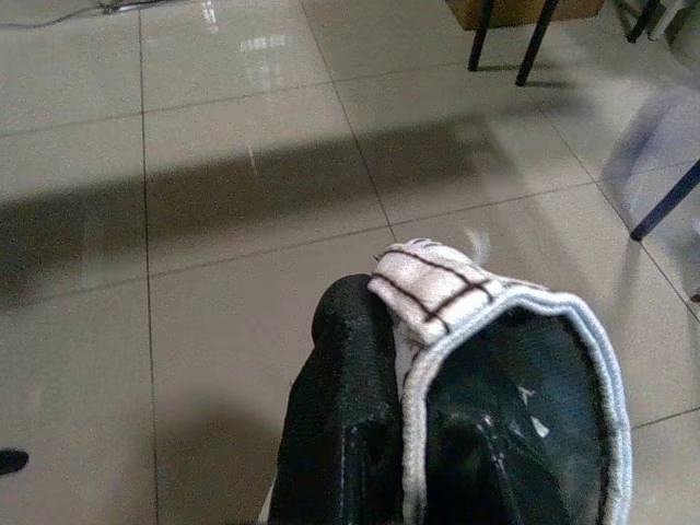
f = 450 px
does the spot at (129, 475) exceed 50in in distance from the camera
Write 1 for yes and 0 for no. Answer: 0
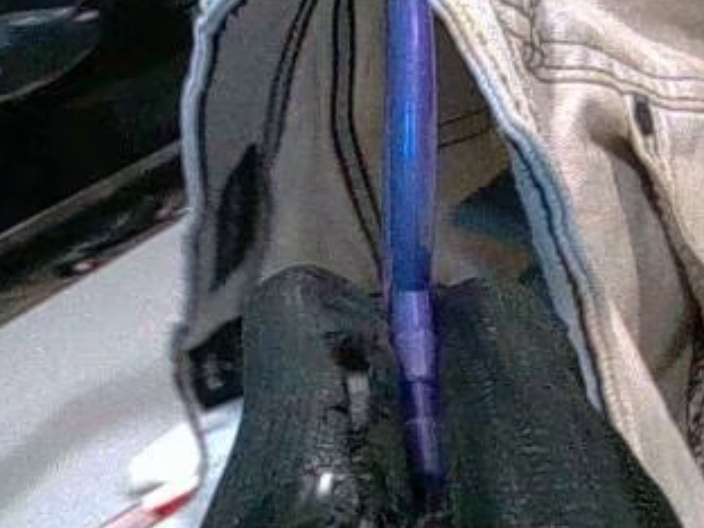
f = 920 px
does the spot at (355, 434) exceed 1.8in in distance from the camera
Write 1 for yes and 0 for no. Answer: 1
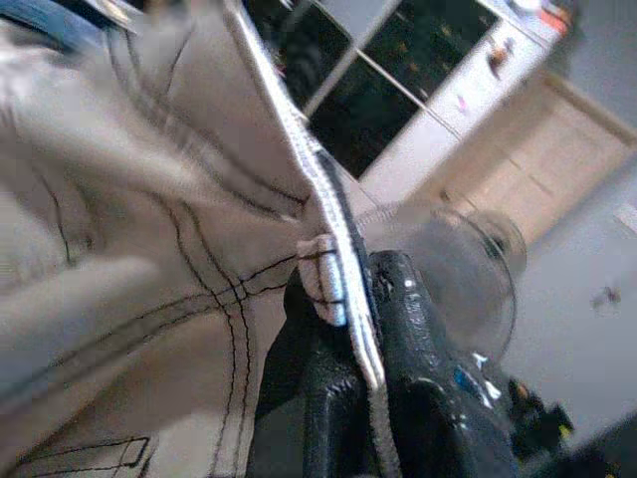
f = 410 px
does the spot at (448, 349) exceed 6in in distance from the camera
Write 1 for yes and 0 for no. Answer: 0
